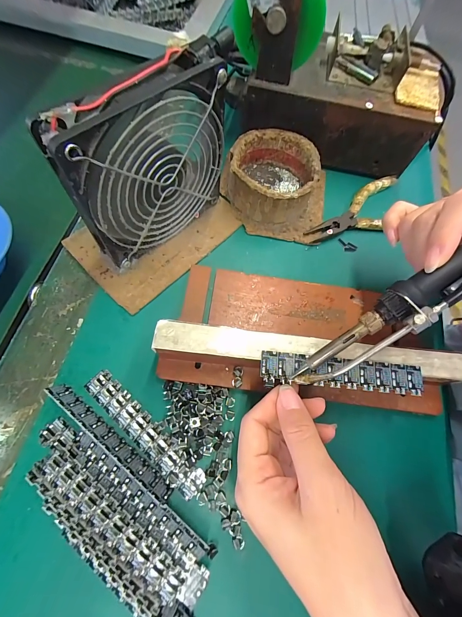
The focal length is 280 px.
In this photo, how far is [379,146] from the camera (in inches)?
11.01

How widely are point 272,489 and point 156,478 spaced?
0.08 m

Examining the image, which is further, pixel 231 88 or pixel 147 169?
pixel 231 88

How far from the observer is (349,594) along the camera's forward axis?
114mm

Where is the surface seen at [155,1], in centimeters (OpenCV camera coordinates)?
(-10.1, -40.9, 37.2)

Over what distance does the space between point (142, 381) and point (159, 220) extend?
0.423 feet

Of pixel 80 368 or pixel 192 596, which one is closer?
pixel 192 596

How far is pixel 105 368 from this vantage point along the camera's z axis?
214 mm

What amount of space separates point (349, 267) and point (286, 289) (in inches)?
2.77

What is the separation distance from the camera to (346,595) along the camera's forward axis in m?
0.11

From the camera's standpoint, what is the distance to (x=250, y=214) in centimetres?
26.7

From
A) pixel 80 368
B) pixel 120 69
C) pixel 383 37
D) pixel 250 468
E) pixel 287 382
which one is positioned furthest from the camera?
pixel 120 69

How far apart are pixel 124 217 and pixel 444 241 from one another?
201 millimetres

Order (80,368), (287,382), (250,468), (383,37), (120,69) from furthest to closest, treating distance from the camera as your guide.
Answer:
(120,69) > (383,37) > (80,368) > (287,382) > (250,468)

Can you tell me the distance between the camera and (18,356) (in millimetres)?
215

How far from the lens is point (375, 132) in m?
0.27

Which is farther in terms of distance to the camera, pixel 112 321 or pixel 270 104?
pixel 270 104

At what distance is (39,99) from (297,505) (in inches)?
20.67

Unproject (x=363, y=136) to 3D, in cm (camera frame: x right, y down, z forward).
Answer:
(12.9, -16.8, 27.1)

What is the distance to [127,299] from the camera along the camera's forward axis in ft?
0.77

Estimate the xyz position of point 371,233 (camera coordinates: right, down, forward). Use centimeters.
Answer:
(14.3, -7.6, 28.3)

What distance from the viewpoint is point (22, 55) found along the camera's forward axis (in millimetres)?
367

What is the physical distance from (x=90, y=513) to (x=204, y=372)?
10.9cm
